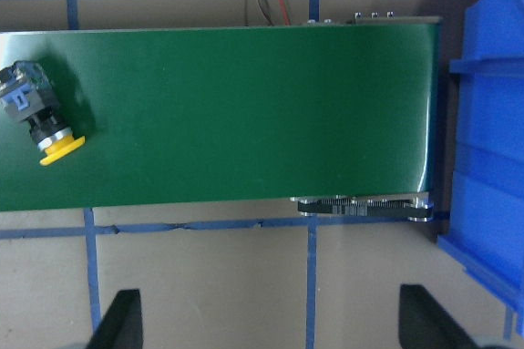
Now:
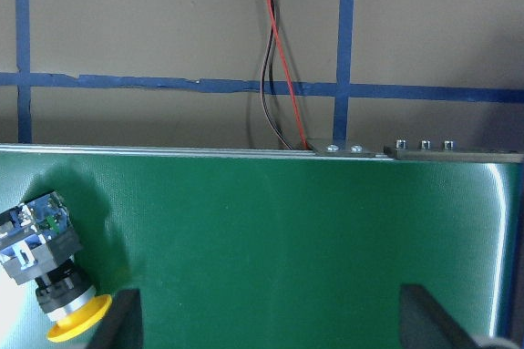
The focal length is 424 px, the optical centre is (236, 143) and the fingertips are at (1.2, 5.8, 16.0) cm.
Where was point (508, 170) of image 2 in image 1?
[430, 30]
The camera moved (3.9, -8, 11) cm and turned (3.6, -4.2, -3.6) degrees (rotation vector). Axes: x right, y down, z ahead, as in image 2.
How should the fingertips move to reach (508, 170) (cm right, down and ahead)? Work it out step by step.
In image 1: (430, 30)
Lens distortion: small
Corrected for the turn = (430, 30) rotated by (-3.6, 4.2, 3.6) degrees = (472, 68)
Parallax in y = 68 - 170 = -102 px
Pixels from centre = 68 - 143 = -75 px
Depth = (focal length * move down - pixels from centre * move ahead) / parallax = (424 * (-8) - (-75) * 11) / (-102) = (-3392 - (-825)) / (-102) = -2567 / (-102) = 25.2 cm
Right of the camera = (x - centre x) * depth / focal length = (508 - 236) * 25.2 / 424 = 16.2 cm
Down from the camera = (y - centre y) * depth / focal length = (170 - 143) * 25.2 / 424 = 1.6 cm
From the fingertips = (right, down, depth) - fingertips = (16.2, 1.6, 25.2) - (1.2, 5.8, 16.0) = (15.0, -4.2, 9.2) cm
Between the fingers? no
